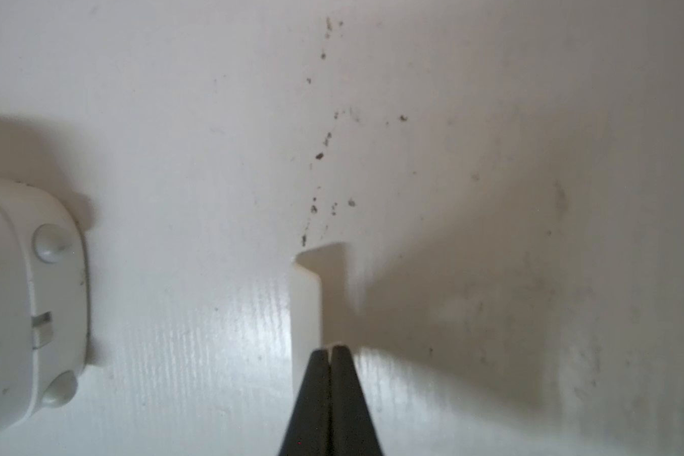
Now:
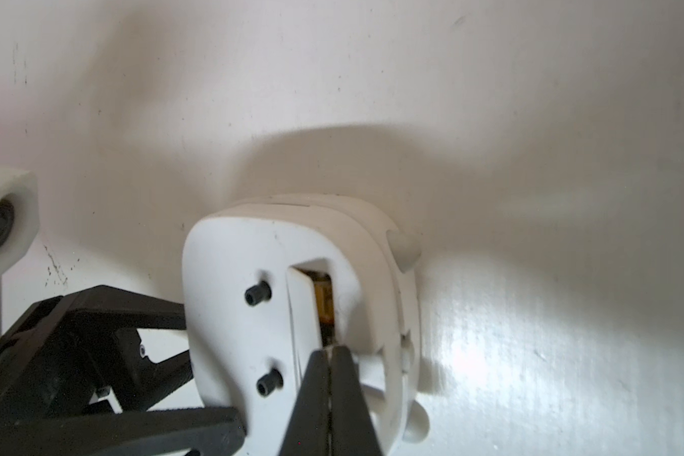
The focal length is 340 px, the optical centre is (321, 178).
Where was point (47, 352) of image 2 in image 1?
out of view
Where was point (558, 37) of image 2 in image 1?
[141, 53]
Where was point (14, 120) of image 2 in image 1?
out of view
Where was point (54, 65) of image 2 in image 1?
out of view
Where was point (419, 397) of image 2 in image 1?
[96, 372]
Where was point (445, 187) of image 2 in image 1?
[88, 180]
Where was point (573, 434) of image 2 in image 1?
[188, 381]
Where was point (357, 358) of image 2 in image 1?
out of view
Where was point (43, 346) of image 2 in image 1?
moved
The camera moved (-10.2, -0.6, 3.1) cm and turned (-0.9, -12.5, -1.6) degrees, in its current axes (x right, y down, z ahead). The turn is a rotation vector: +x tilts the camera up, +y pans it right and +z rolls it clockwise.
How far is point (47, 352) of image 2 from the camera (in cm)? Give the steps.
Match in image 1: out of view, so can't triangulate
Estimated depth ≈ 14.6 cm
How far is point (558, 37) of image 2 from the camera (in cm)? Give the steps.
Match in image 1: (141, 53)
Lens distortion: small, but non-square pixels can throw off triangulation
Estimated depth ≈ 9.7 cm
